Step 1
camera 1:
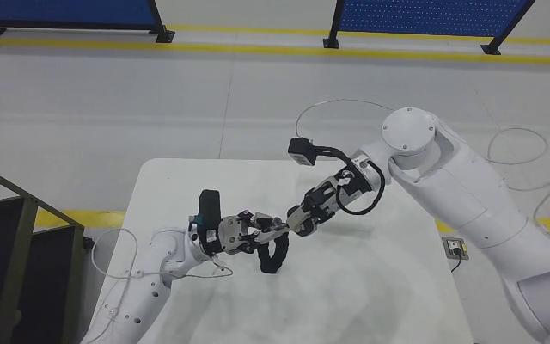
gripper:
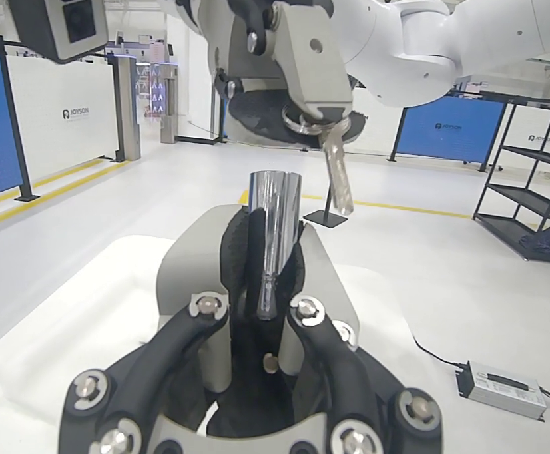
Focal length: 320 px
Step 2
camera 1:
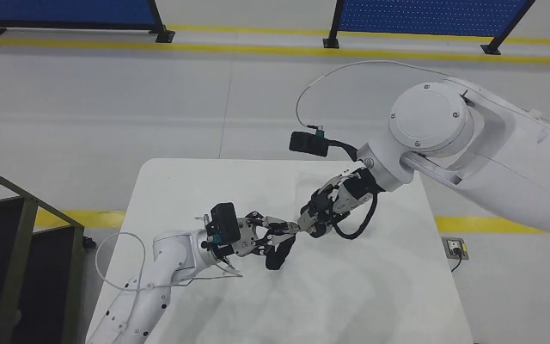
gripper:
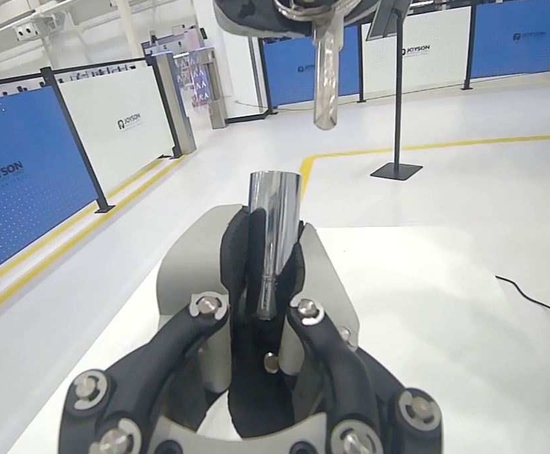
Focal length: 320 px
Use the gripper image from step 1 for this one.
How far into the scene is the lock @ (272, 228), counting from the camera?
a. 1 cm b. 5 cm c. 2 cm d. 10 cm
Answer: d. 10 cm
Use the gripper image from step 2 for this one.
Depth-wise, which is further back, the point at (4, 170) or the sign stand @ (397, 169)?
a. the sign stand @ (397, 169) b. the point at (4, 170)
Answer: a. the sign stand @ (397, 169)
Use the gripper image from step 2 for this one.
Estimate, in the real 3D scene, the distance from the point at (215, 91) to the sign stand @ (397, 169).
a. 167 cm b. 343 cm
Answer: b. 343 cm
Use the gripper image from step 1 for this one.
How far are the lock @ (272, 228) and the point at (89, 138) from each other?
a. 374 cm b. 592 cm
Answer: a. 374 cm
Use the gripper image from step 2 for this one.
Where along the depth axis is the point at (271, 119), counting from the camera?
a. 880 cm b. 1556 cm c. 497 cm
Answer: c. 497 cm
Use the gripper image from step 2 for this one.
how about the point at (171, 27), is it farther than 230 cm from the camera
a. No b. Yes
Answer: b. Yes
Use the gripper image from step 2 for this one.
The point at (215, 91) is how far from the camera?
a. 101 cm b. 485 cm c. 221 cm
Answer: b. 485 cm
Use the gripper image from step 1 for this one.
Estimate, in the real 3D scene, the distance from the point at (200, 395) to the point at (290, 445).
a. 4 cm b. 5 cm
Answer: a. 4 cm
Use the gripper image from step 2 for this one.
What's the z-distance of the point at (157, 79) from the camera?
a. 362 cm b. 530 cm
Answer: a. 362 cm
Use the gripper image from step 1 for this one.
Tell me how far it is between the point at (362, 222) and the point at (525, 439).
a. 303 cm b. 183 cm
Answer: b. 183 cm
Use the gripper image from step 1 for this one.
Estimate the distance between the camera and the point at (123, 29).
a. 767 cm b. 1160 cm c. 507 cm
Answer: c. 507 cm
